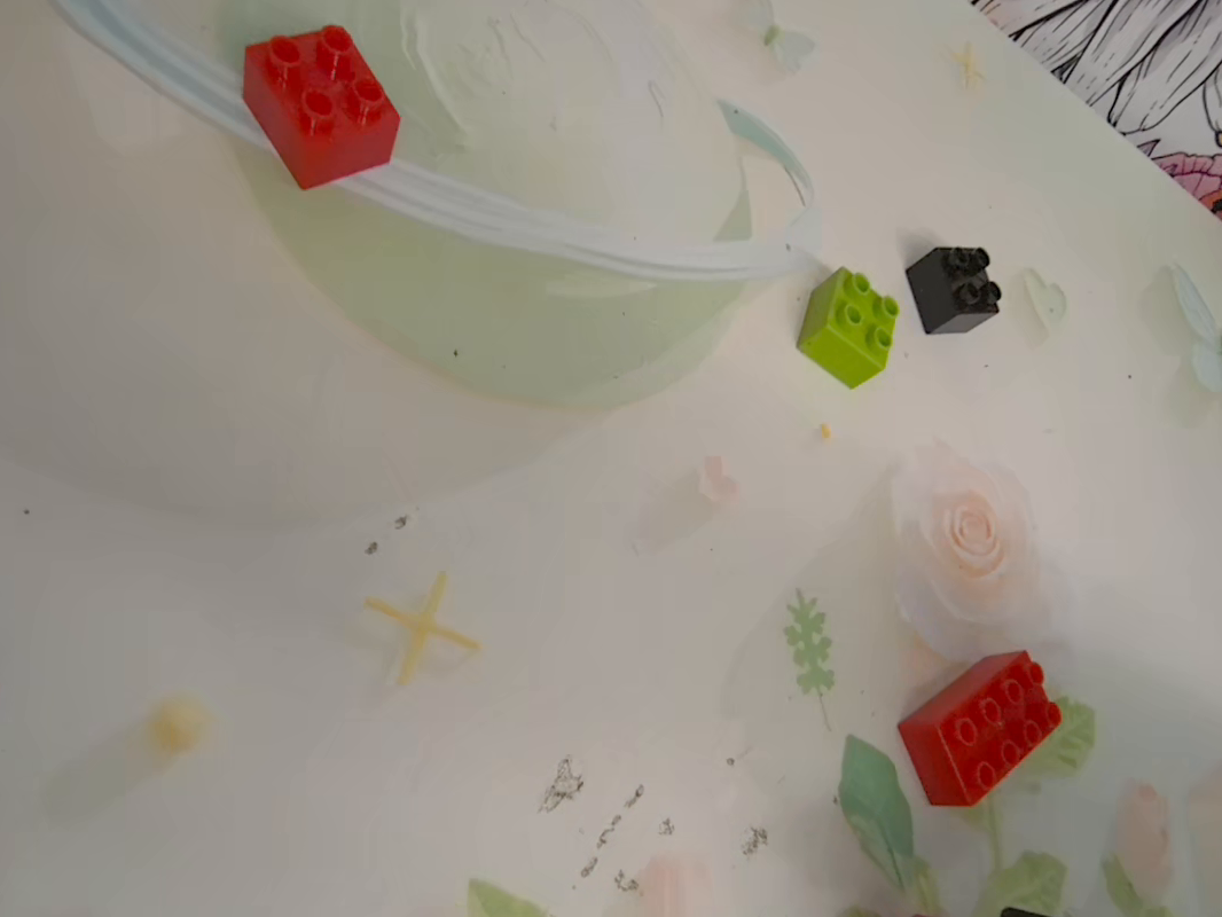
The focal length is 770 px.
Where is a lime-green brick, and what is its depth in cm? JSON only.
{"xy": [847, 334], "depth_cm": 31.0}
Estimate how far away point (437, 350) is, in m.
0.243
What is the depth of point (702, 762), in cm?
25.2
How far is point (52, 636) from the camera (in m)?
0.179
